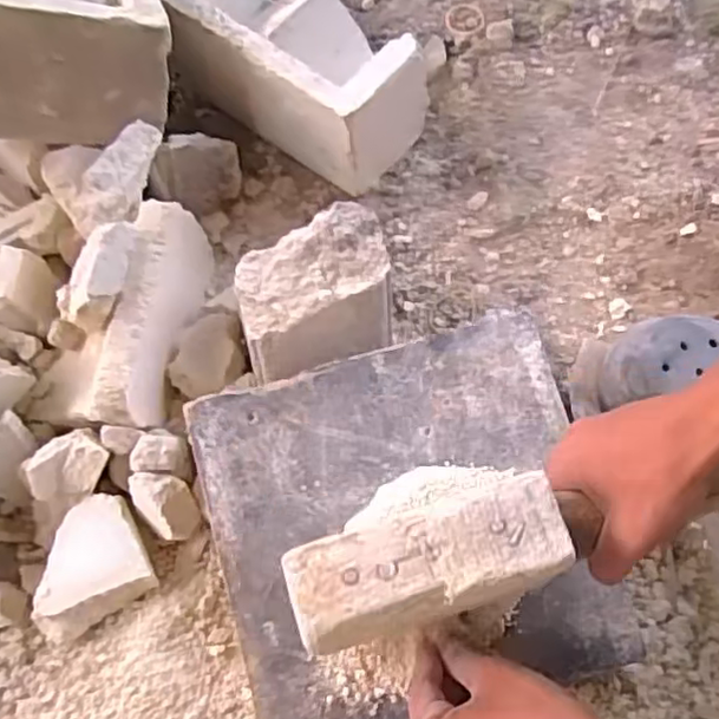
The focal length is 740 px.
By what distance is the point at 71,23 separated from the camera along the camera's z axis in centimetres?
56.0

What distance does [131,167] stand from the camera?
586 mm

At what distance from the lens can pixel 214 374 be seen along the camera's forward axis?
22.50 inches

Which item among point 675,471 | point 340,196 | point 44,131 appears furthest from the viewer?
point 340,196

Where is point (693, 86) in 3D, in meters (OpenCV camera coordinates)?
(0.310, -0.249, 0.675)

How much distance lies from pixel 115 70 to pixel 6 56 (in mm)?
67

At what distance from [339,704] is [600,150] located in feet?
1.677

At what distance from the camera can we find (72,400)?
56.9 centimetres

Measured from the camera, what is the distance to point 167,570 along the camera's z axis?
522 mm

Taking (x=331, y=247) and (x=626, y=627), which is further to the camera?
(x=331, y=247)

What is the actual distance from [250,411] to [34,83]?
0.928 ft

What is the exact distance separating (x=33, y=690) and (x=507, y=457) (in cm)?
34.5

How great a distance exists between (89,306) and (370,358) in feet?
0.623

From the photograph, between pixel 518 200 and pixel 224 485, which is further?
pixel 518 200

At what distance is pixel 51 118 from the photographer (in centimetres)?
60.5

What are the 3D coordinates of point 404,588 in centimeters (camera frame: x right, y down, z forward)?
(2.2, 10.8, 33.9)

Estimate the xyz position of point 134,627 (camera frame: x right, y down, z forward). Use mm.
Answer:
(-144, 178, 495)

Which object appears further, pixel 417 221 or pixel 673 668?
pixel 417 221

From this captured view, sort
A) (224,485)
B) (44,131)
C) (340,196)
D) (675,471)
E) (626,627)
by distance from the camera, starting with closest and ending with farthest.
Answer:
(675,471)
(626,627)
(224,485)
(44,131)
(340,196)

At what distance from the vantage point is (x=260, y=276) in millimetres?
550

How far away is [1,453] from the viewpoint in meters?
0.551

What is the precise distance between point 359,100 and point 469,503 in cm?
35.7

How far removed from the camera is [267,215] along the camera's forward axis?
2.216 ft
